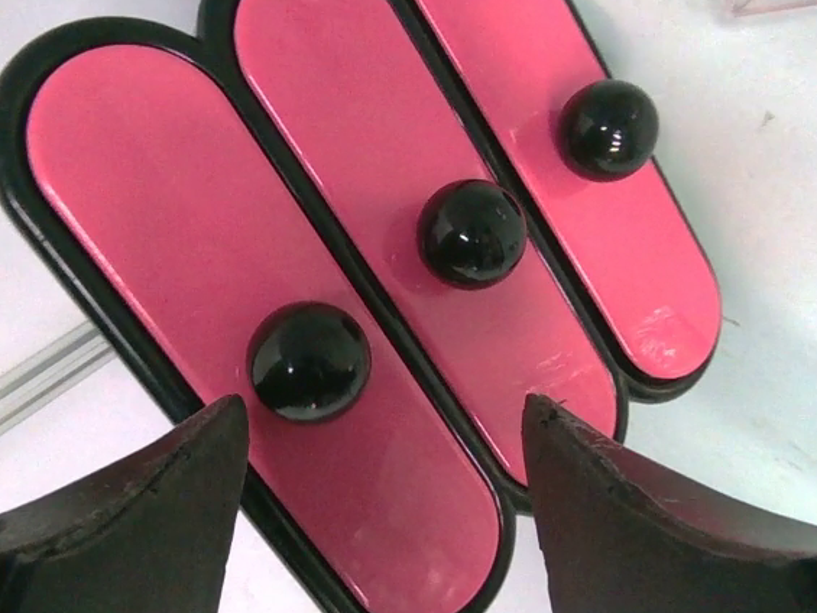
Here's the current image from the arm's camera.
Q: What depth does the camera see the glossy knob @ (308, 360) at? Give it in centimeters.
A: Approximately 14.8cm.
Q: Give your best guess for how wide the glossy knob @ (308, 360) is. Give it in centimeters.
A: About 2.9cm, judging by the image.
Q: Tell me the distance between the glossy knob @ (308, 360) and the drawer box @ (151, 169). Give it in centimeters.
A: Somewhere around 6.0cm.
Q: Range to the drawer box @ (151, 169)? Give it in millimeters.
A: Somewhere near 150mm.
